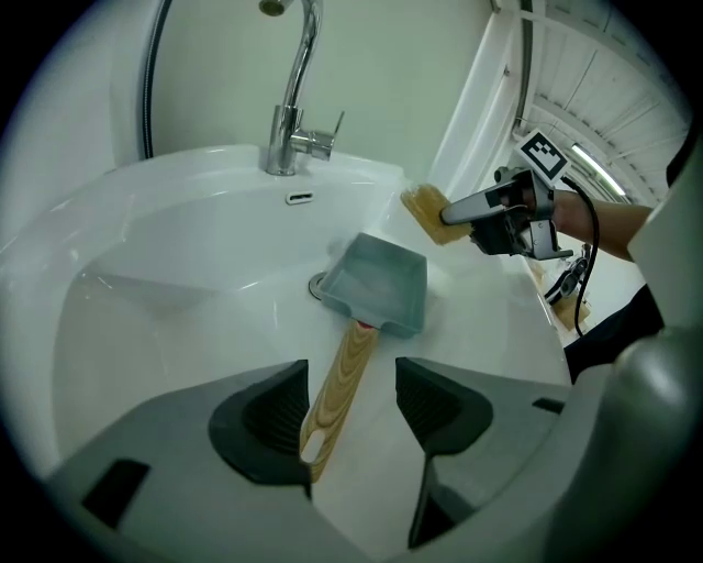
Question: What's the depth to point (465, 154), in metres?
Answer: 0.94 m

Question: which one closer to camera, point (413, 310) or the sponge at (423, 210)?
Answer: the sponge at (423, 210)

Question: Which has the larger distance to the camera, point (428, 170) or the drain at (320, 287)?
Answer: point (428, 170)

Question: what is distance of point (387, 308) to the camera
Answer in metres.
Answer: 0.28 m

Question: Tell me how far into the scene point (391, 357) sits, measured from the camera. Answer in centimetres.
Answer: 21 cm

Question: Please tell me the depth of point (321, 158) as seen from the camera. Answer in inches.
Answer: 9 in

